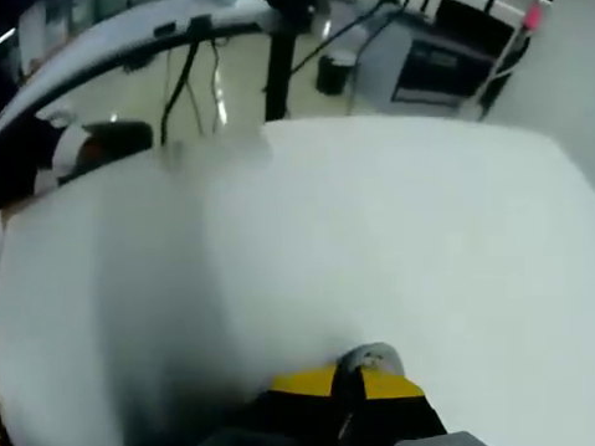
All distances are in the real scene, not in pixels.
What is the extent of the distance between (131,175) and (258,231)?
0.14 m

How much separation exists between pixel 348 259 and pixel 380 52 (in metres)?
1.92

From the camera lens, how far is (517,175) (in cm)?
28.9

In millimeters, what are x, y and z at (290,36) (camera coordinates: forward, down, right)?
(304, -262, -22)

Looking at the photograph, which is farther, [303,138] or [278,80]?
[278,80]

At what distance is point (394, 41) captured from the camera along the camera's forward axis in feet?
4.60

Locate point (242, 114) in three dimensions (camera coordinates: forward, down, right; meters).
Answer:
(1.687, -0.743, -0.394)

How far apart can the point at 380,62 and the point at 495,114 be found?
1231mm

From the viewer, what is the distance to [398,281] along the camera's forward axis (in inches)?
6.70

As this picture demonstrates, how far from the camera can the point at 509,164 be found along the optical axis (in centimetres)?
30.2

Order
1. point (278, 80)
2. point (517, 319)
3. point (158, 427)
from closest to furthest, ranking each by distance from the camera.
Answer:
point (158, 427), point (517, 319), point (278, 80)

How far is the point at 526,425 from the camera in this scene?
96 millimetres

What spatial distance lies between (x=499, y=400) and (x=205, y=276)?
0.746 ft

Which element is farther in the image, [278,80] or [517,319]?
[278,80]

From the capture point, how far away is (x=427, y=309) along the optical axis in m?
0.16

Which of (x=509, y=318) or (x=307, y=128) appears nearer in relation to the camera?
(x=509, y=318)

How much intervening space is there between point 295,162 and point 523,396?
0.927ft

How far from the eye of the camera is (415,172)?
245mm

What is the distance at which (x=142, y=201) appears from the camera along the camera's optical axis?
7.57 inches

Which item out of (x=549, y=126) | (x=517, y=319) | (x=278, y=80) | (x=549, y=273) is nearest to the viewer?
(x=517, y=319)

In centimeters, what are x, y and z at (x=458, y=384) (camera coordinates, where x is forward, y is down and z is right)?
(12.5, 10.6, 10.3)

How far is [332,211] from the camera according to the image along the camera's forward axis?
0.660 ft

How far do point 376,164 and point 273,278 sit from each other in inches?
5.98
